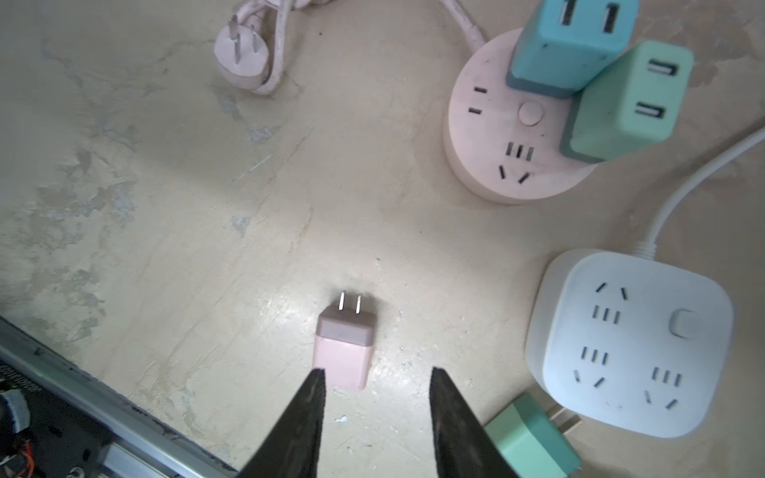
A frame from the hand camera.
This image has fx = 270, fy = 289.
1. Which arrow key, right or left, moves a cursor on this image from the plug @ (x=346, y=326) toward the green adapter @ (x=538, y=452)?
right
2. A robot reported the teal adapter @ (x=625, y=110) as the more distant object compared with the plug. Was that report accurate?
no
3. Were the two exactly the same model, which would appear bigger in this gripper's view, the plug or the teal adapter @ (x=625, y=110)?
the teal adapter
4. To place a caption next to the green adapter @ (x=538, y=452) inside the gap between the green adapter @ (x=538, y=452) and the gripper, should it sit to the left or right of the green adapter @ (x=538, y=452)?
left
5. If a tool sweeps the teal adapter @ (x=625, y=110) rightward in the camera image, does the teal adapter @ (x=625, y=110) get closer to the plug?
no
